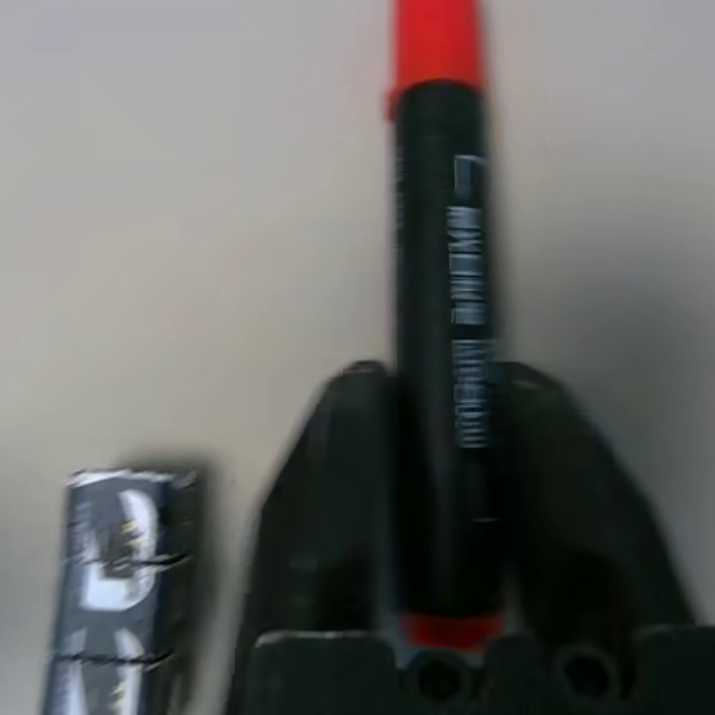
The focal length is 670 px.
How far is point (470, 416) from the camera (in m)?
0.103
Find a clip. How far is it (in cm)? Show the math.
Location: (119, 604)
Edges: (57, 602), (202, 619)
Apparent size = sqrt((202 - 57)^2 + (619 - 602)^2) = 146 px
Actual size: about 2.3 cm
Depth = focal length * actual size / apparent size = 670 * 2.3 / 146 = 10.6 cm
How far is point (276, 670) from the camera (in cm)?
6.0
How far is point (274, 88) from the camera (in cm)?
13.2
